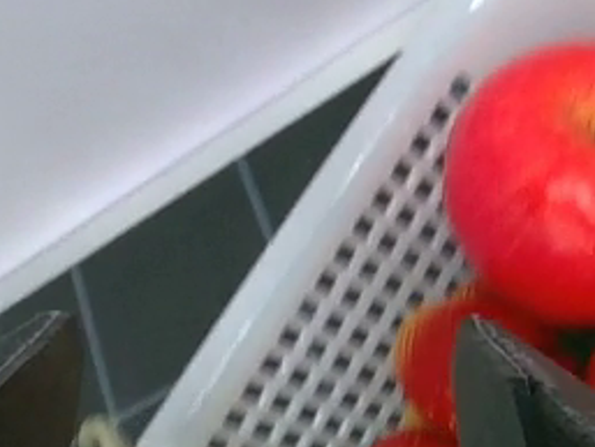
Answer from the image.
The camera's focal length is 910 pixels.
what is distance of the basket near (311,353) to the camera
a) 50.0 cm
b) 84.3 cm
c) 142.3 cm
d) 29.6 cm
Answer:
d)
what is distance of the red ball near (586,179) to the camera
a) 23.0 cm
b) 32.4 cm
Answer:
a)
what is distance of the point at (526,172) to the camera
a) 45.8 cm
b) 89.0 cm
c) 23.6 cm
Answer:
c)
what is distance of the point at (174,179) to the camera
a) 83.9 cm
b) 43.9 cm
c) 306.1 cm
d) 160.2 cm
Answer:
b)
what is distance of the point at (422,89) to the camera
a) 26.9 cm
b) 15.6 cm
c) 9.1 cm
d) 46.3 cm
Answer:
a)
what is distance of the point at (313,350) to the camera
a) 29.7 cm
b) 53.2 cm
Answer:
a)
